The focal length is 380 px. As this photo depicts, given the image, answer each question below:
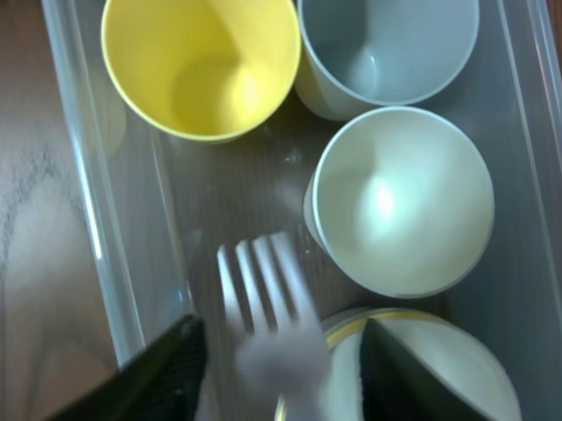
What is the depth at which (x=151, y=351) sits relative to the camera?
0.071 m

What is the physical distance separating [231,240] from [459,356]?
0.449 ft

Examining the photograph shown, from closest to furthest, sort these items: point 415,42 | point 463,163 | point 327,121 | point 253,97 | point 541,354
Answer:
point 463,163, point 415,42, point 253,97, point 327,121, point 541,354

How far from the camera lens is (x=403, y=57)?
8.13 inches

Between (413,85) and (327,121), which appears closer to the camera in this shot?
(413,85)

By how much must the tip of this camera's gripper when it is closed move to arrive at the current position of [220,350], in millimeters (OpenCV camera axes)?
(-36, 51, 138)

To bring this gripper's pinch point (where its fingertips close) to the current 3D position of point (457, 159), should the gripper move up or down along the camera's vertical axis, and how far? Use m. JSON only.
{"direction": "up", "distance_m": 0.056}

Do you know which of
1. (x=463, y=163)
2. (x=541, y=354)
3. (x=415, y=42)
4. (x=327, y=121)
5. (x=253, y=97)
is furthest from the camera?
(x=541, y=354)

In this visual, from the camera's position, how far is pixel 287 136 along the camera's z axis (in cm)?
23.8

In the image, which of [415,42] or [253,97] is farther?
[253,97]

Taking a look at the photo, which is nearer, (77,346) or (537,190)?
(77,346)

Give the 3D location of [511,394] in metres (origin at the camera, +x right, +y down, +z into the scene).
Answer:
(0.109, 0.087, 0.179)

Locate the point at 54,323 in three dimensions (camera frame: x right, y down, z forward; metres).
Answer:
(-0.134, 0.067, 0.222)

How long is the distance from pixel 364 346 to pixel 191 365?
1.55 inches

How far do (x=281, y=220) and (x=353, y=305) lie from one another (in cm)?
7.1

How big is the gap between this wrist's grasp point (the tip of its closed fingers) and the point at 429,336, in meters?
0.114

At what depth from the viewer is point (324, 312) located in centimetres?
24.0

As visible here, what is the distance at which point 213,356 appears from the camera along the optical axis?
0.762 ft

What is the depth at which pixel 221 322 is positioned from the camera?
233mm

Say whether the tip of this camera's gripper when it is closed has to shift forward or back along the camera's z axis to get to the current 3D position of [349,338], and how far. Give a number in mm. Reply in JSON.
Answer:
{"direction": "forward", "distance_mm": 87}

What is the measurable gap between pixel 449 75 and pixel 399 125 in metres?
0.027

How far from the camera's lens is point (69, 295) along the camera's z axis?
0.222 meters

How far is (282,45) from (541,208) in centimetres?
21.5

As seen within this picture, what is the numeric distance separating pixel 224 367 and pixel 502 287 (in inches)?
7.55

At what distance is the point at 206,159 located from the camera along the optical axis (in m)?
0.232

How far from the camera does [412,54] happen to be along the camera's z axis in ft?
0.644

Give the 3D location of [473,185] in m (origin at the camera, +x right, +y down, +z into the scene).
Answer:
(0.079, -0.010, 0.157)
